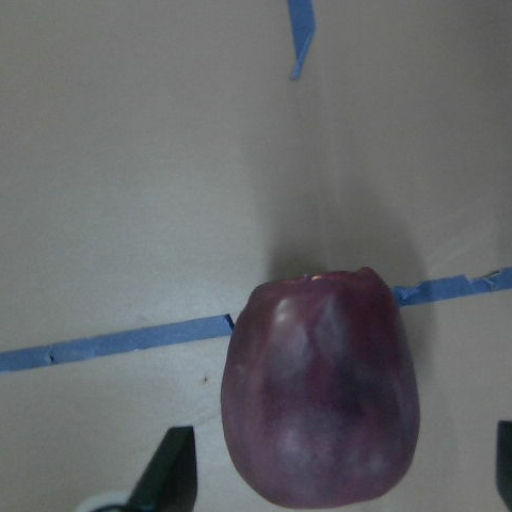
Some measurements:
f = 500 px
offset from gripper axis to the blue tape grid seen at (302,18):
1.4 cm to the left; 14.9 cm up
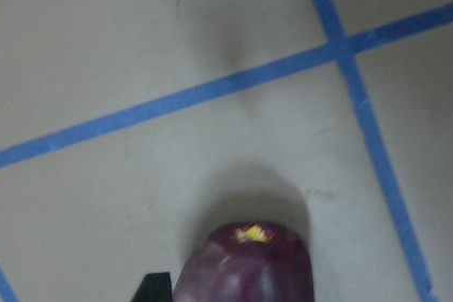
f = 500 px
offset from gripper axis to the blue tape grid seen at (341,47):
1.8 cm to the right; 7.4 cm up
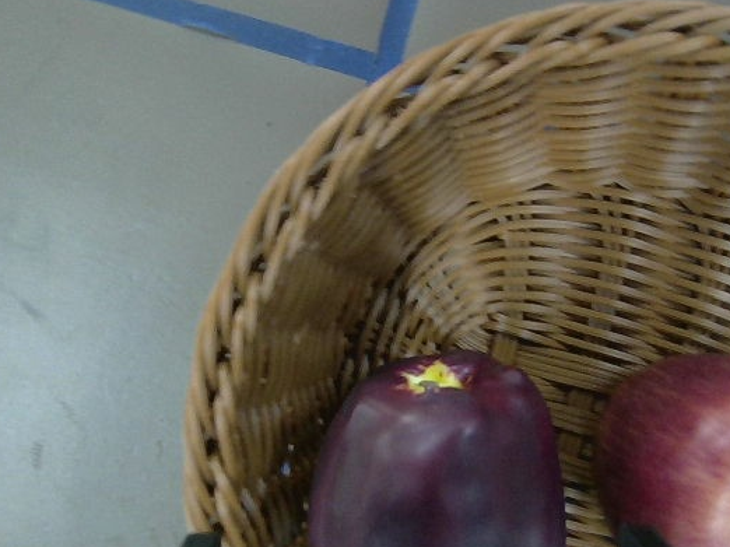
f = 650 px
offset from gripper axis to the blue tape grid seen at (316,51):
3.0 cm to the left; 14.1 cm up
